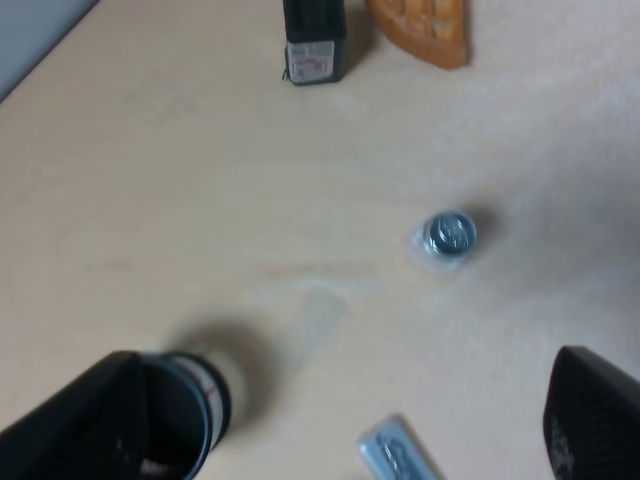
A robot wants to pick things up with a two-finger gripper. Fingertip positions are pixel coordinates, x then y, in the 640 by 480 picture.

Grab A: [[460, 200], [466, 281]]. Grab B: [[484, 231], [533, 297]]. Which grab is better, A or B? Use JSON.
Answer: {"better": "A", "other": "finger_hits_object"}

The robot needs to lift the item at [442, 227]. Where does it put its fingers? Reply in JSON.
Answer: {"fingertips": [[418, 209], [464, 275]]}

